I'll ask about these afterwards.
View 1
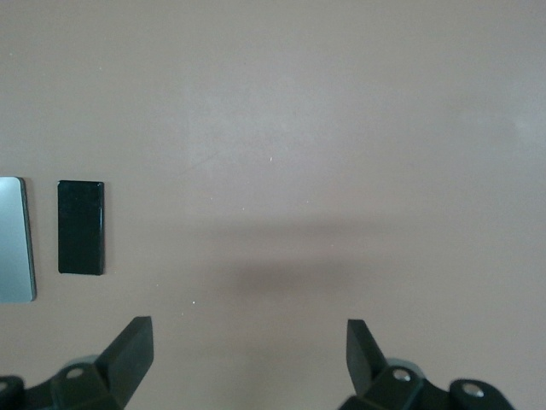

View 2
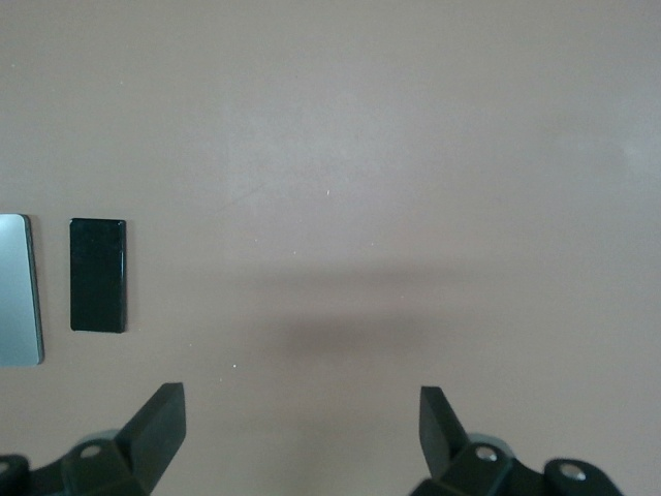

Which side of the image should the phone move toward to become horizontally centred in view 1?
right
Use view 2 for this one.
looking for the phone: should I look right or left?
left
